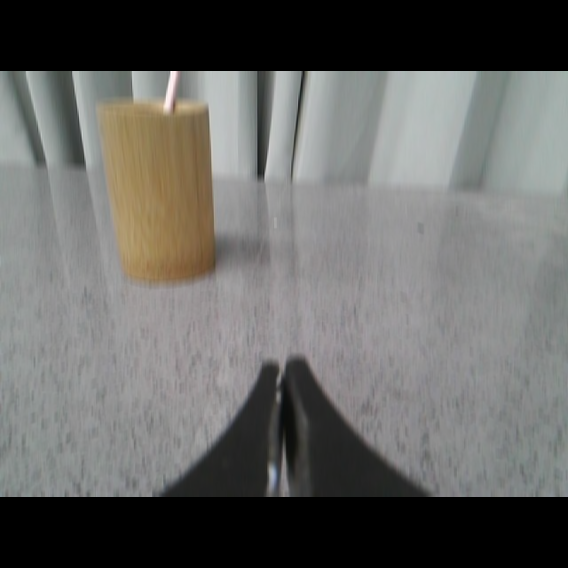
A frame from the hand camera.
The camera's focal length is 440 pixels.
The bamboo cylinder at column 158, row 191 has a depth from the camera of 12.1 inches.
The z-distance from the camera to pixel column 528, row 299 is 13.5 inches.
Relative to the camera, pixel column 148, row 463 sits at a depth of 7.6 inches.
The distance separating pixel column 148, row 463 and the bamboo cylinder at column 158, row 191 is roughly 7.2 inches.
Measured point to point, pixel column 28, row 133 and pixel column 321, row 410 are 29.9 inches apart.
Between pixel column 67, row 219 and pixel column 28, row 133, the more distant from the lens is pixel column 28, row 133.
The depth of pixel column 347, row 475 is 2.6 inches.
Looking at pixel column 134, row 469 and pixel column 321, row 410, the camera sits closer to pixel column 321, row 410.
